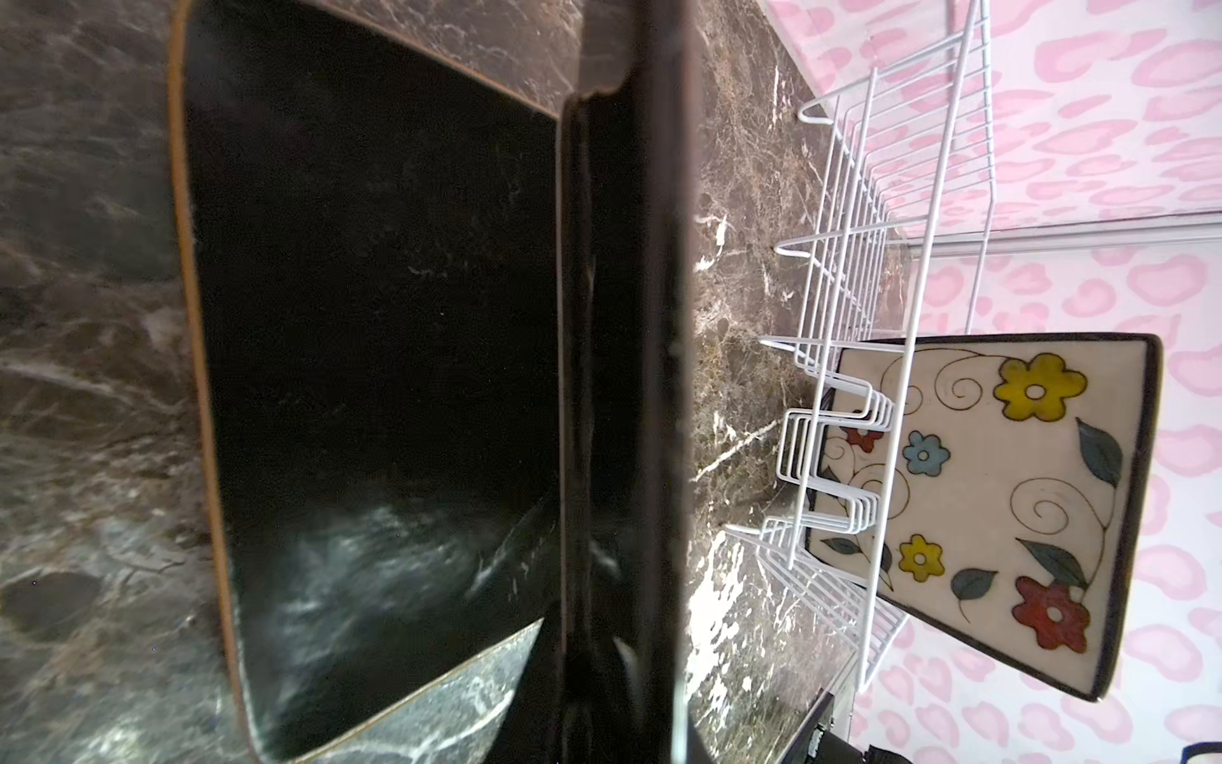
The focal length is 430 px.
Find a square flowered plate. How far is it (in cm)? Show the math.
Pixel: (1028, 417)
Endpoints: (990, 654), (1044, 334)
Span in the image = sqrt((1044 - 990)**2 + (654 - 334)**2) = 325 px
Actual span ~ 21.4 cm
Distance = focal length * actual span / span in the image = 430 * 21.4 / 325 = 28.3 cm
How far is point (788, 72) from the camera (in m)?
0.35
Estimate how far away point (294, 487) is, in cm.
12.9
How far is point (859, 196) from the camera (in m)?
0.52
